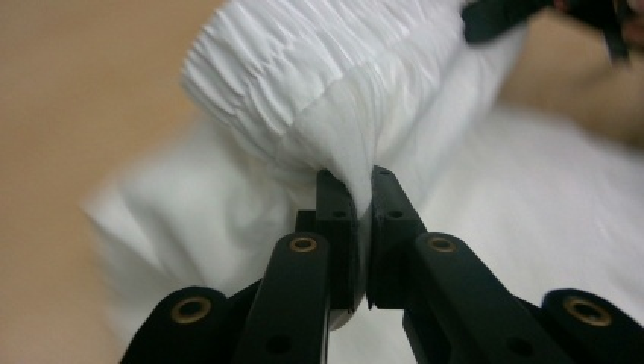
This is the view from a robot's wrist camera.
Q: What's the spatial distance between point (x=167, y=112) and point (x=79, y=334) in cm?
A: My estimate is 14.2 centimeters.
Q: Do you think point (x=532, y=182) or point (x=79, y=334) is closer to the camera?
A: Closer: point (x=79, y=334)
Q: I want to know how far point (x=620, y=275) is from the camera. Answer in cm.
A: 20.5 centimeters, roughly.
Q: Please tell me the depth of point (x=498, y=247) as seen from the camera. Answer in cm.
A: 20.9 centimeters from the camera.
Q: Estimate how far from the lens point (x=167, y=112) is. Answer in cm.
A: Depth: 22.9 centimeters.
Q: Estimate the distance between the camera and point (x=113, y=170). Answer in cm.
A: Roughly 20.2 centimeters.
